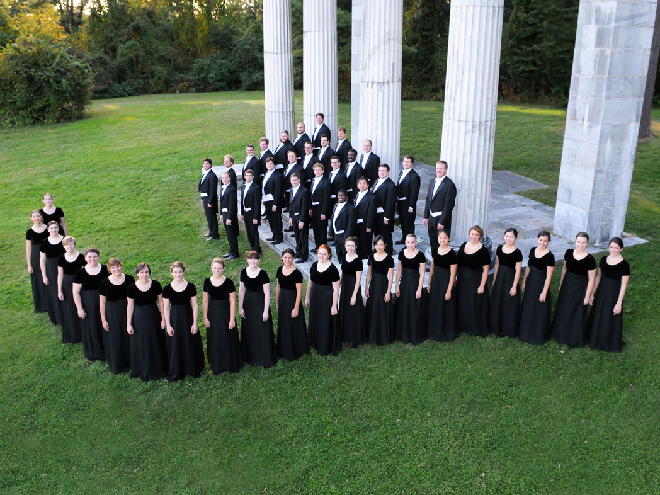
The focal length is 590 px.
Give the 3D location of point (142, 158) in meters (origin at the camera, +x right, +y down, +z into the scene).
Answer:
(-5.71, -2.71, 17.83)

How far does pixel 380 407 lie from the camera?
6.31m

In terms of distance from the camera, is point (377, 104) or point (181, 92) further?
point (181, 92)

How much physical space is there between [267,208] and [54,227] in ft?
12.2

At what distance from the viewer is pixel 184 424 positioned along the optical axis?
615 cm

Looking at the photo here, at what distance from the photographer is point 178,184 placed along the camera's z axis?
598 inches

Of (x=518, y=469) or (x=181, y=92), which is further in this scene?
(x=181, y=92)

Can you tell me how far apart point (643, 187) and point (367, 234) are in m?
8.44

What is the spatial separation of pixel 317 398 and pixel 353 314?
1253mm

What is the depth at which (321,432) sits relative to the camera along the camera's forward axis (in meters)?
5.98

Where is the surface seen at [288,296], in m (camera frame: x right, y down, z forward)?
(-0.48, 0.58, 6.87)

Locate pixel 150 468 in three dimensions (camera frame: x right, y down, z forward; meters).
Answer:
(-1.70, 2.10, 5.56)

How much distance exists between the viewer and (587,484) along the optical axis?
207 inches

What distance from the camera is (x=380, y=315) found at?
7.34 meters

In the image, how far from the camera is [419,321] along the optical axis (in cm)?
742

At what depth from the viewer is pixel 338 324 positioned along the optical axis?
721cm

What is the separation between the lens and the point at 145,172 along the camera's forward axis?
53.7 feet

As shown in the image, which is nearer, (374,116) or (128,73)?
(374,116)

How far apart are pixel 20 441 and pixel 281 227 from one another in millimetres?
5861

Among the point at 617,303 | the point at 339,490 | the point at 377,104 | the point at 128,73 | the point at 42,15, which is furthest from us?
the point at 128,73

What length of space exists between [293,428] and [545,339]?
11.4ft

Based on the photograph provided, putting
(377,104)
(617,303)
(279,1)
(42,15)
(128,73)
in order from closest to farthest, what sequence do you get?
(617,303) < (377,104) < (279,1) < (42,15) < (128,73)

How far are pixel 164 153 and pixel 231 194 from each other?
9286mm
